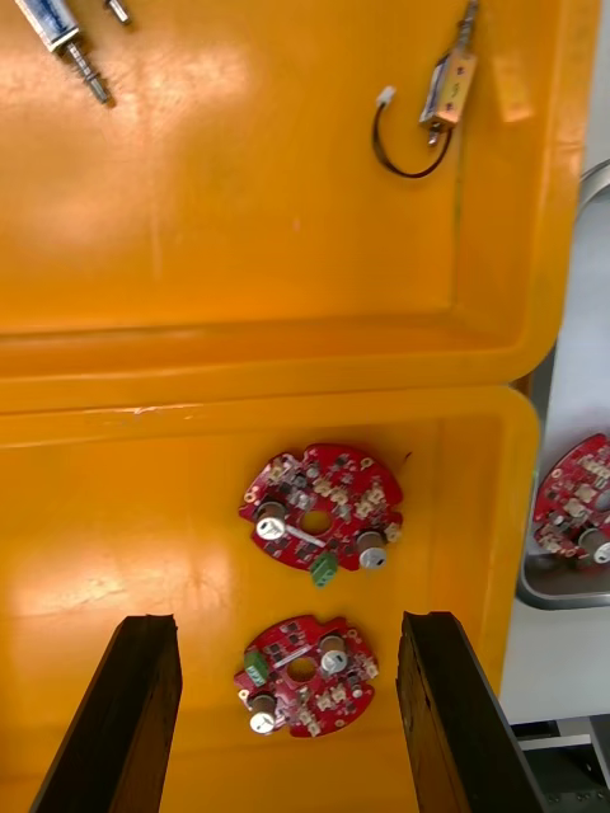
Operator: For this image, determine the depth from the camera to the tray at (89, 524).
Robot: 28.6 cm
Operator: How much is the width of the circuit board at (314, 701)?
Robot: 9.1 cm
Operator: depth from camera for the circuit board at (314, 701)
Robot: 33.0 cm
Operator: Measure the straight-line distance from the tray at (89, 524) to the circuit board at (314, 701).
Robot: 19.0 cm
